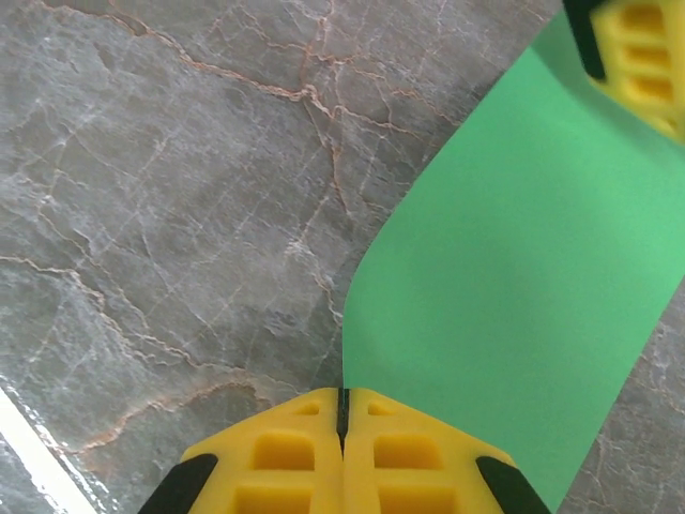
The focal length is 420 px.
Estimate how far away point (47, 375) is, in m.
0.11
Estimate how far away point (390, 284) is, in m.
0.13
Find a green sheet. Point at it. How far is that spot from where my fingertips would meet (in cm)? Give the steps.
Where the fingertips would meet: at (348, 410), depth ≈ 9.3 cm
Green sheet: at (512, 289), depth ≈ 13.8 cm
Forward = object depth − fingertip depth = 13.8 − 9.3 = 4.5 cm
Right of the fingertips ≈ 5.4 cm
Down from the fingertips ≈ -2.3 cm
Distance = √(forward² + right² + down²) = √(4.5² + 5.4² + (-2.3)²) = 7.4 cm
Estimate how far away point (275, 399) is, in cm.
11.9
